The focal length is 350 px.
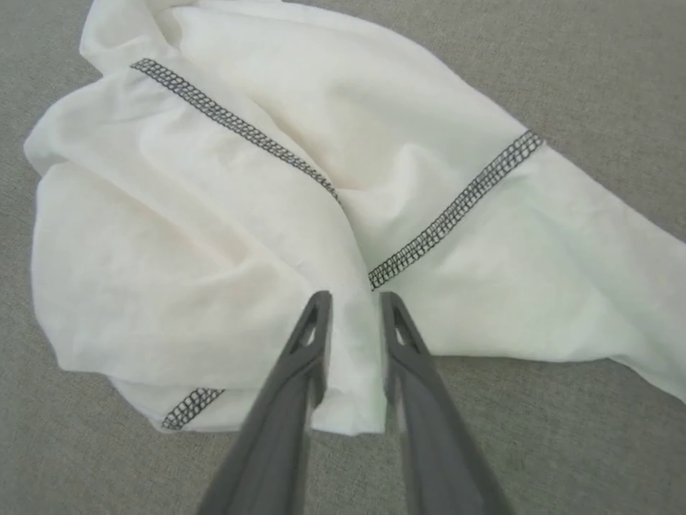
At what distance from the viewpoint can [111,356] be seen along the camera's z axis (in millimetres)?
120

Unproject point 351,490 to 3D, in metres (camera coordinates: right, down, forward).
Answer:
(0.003, 0.090, 0.135)

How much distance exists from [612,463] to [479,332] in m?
0.07

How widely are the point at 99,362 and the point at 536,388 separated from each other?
0.16m

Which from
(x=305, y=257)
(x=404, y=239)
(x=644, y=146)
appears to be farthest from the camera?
(x=644, y=146)

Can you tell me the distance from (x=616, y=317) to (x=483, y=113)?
0.09 metres

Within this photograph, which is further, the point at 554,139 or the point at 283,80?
the point at 554,139

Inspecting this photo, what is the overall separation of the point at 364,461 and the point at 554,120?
0.19m

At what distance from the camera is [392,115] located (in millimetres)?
138

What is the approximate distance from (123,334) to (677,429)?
205mm

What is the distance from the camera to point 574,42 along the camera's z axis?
8.10 inches

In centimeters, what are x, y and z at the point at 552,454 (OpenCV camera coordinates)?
(7.9, 7.5, 12.9)

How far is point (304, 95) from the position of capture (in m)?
0.15

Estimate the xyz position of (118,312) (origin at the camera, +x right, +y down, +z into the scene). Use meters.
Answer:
(-0.075, 0.018, 0.120)

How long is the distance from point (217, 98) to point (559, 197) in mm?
136

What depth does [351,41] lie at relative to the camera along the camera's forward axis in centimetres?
14.4

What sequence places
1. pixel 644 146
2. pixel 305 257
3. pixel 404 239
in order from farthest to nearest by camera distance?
1. pixel 644 146
2. pixel 404 239
3. pixel 305 257

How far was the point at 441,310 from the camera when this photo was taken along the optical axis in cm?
13.9

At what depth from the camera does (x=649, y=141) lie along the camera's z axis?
17.1 cm

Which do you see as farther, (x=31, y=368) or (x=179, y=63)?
(x=31, y=368)

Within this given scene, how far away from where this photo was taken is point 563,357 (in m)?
0.13

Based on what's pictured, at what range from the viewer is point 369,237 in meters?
0.14
